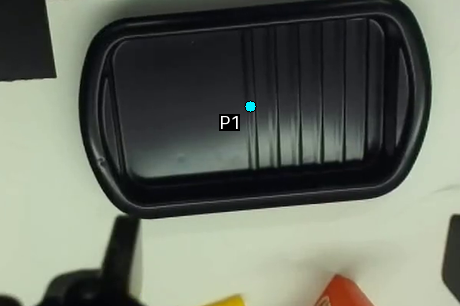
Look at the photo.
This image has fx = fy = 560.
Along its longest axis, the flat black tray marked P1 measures 10 in.
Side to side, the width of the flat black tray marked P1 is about 6 in.
